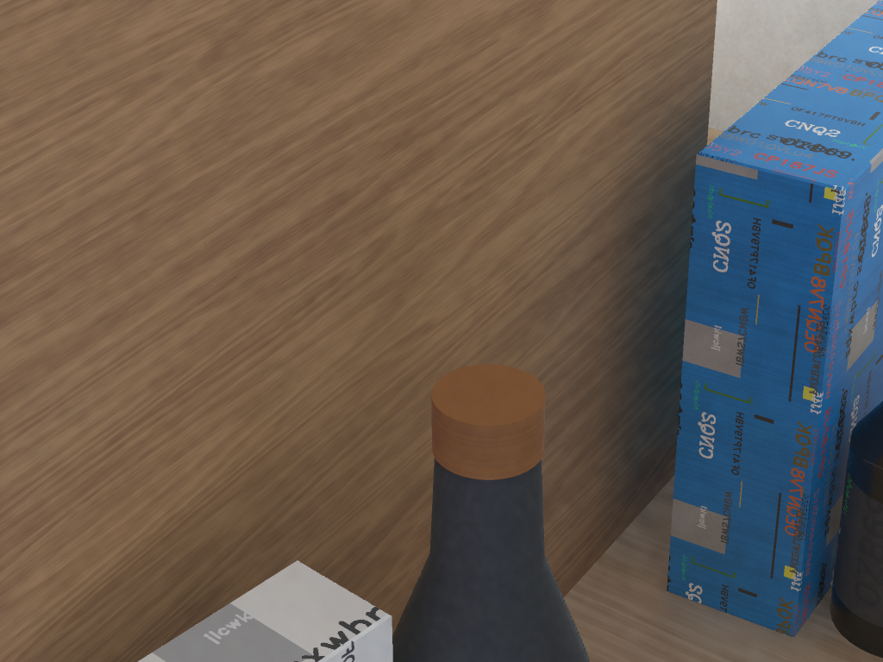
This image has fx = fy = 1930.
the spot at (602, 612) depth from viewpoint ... 794 millimetres
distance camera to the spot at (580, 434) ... 770 millimetres
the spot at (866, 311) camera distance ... 739 millimetres
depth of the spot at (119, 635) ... 530 millimetres
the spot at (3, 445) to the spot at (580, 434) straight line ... 345 millimetres
